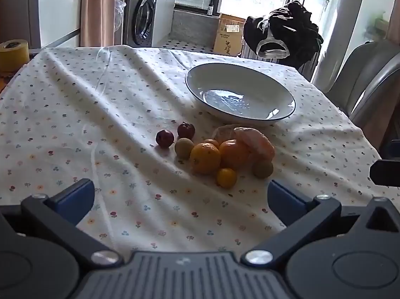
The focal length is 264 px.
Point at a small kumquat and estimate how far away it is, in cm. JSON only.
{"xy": [226, 178], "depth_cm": 30.9}
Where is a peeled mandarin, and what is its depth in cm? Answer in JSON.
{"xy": [250, 143], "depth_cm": 33.0}
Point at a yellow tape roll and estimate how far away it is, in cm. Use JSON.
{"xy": [13, 54], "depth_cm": 47.2}
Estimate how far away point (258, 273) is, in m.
0.052
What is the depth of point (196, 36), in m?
2.923
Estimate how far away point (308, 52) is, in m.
1.244
